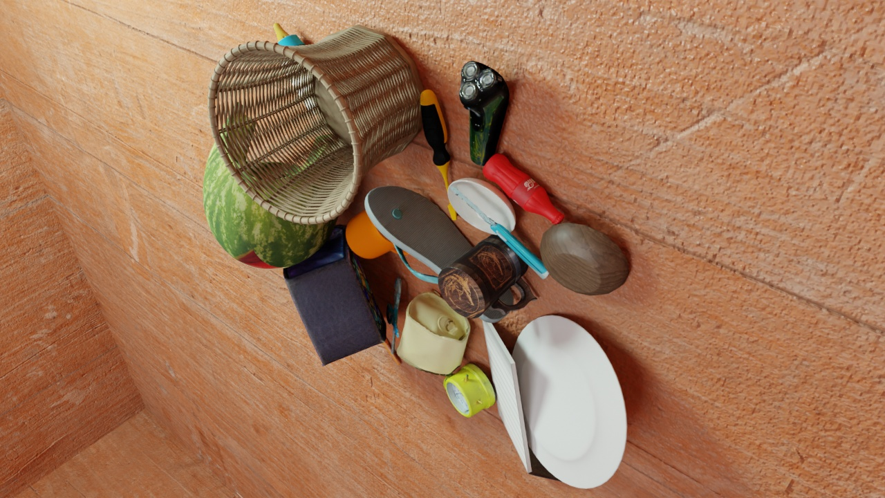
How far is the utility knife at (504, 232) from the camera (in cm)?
85.4
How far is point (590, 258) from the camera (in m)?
0.774
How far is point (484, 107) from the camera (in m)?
0.749
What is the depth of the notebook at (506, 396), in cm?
99.2
